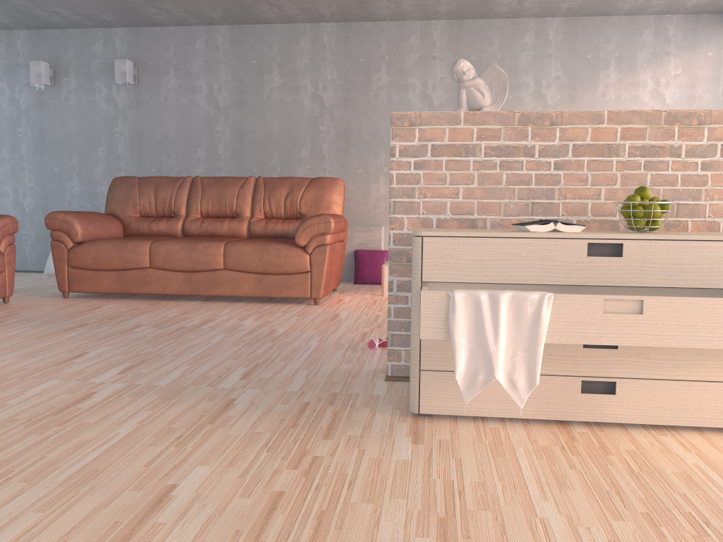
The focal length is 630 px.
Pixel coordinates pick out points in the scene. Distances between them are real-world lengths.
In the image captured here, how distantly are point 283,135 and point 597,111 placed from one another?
13.8 ft

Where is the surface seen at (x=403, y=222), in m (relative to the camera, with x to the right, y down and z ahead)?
(0.16, -0.19, 2.44)

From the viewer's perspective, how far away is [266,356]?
9.54ft

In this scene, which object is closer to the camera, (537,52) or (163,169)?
(537,52)

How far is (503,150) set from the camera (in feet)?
7.79

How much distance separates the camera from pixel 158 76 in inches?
245

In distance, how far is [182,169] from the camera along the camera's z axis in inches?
247

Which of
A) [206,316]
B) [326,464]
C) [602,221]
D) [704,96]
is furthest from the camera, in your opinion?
[704,96]

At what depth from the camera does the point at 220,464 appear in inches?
65.3

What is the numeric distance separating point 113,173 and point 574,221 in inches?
207

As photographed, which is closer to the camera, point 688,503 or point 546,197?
point 688,503

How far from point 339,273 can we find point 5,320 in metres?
2.45

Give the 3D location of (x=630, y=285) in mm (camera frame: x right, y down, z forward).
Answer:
(829, 45, 1927)

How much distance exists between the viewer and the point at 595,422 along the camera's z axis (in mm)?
2031

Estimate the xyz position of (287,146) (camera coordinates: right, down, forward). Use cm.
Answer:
(-72, -122, 614)

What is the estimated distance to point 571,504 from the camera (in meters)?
1.46

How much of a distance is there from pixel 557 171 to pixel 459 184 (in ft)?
1.20

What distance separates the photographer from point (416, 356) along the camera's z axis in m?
2.02

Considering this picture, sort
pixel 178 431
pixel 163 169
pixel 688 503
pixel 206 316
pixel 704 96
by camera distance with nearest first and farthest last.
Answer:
pixel 688 503 < pixel 178 431 < pixel 206 316 < pixel 704 96 < pixel 163 169

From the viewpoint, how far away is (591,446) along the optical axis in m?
1.82

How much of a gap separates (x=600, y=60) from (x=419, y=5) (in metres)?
1.76

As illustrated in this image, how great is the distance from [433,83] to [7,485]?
5206 mm

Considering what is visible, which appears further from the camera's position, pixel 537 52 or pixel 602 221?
pixel 537 52
